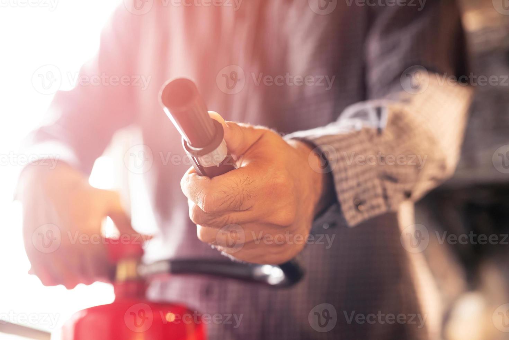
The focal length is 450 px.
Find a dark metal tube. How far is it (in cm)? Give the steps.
Location: (188, 111)
Edge pixels: (170, 81), (207, 145)
Apparent size = √((207 - 170)² + (145 - 81)²) = 74 px
Physical size ≈ 5.5 cm
Distance = focal length · physical size / apparent size = 450 · 5.5 / 74 = 33.4 cm
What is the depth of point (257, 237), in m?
0.474
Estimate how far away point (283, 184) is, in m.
0.446
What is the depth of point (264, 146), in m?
0.453
